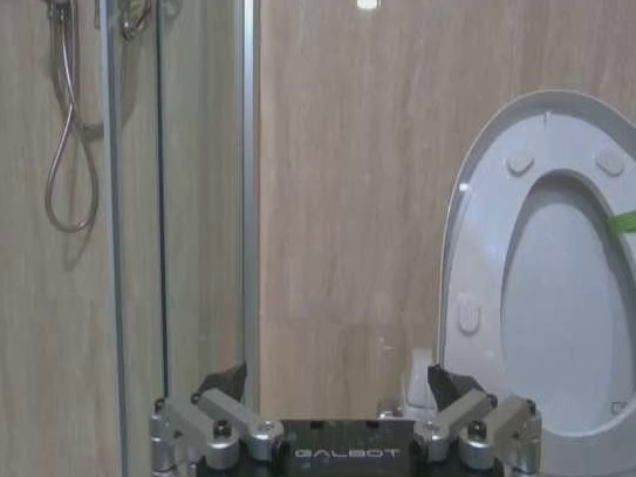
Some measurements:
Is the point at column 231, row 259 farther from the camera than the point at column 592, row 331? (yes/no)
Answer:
yes
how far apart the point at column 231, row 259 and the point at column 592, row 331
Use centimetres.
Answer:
roughly 72.6 cm
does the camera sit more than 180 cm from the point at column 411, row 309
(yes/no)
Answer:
no
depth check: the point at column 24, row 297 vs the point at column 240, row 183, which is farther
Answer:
the point at column 24, row 297
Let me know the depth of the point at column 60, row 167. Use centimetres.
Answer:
roughly 102.6 cm
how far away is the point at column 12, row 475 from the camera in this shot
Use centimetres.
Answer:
roughly 108.9 cm
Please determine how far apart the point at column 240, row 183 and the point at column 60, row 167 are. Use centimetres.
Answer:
roughly 51.7 cm
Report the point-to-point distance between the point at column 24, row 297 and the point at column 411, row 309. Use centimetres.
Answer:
roughly 105.3 cm
